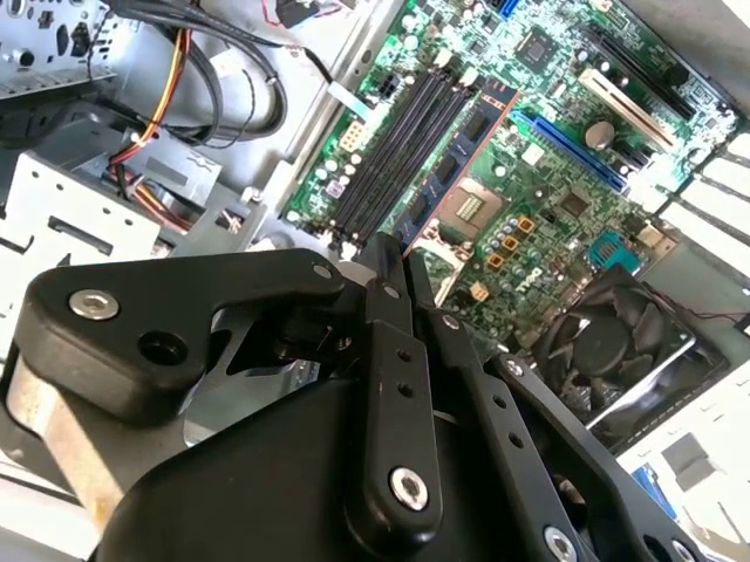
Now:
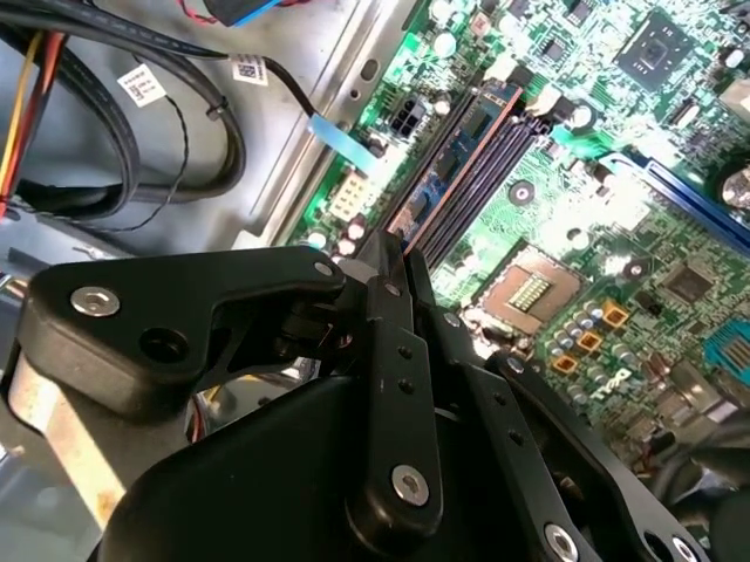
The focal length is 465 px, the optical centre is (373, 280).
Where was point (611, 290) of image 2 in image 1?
[523, 208]
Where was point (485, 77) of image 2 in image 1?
[435, 62]
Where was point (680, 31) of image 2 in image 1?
[550, 38]
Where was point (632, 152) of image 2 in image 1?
[529, 113]
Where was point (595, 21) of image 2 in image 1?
[501, 31]
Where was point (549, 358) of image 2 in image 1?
[485, 258]
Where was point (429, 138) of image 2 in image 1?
[402, 100]
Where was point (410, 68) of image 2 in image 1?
[391, 56]
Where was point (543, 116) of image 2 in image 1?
[469, 86]
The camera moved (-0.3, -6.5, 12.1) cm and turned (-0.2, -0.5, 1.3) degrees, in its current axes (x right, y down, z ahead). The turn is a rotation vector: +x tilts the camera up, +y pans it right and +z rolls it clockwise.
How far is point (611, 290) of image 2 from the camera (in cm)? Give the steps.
Match in image 1: (523, 208)
Lens distortion: small
With the camera's turn undone = (523, 208) rotated by (0.2, 0.5, -1.3) degrees = (526, 203)
Shift in y = 203 - 290 = -87 px
Pixels from centre = 203 - 280 = -77 px
Depth = (focal length · move down - pixels from centre · move ahead) / shift = (465 · (-6.5) - (-77) · 12.1) / (-87) = (-3022.5 - (-931.7)) / (-87) = -2090.8 / (-87) = 24.0 cm
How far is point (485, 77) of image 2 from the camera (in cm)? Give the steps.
Match in image 1: (435, 62)
Lens distortion: small
With the camera's turn undone = (435, 62) rotated by (0.2, 0.5, -1.3) degrees = (434, 58)
Shift in x = 434 - 485 = -51 px
Pixels from centre = 434 - 373 = 61 px
Depth = (focal length · move right - pixels from centre · move ahead) / shift = (465 · (-0.3) - 61 · 12.1) / (-51) = (-139.5 - 738.1) / (-51) = -877.6 / (-51) = 17.2 cm
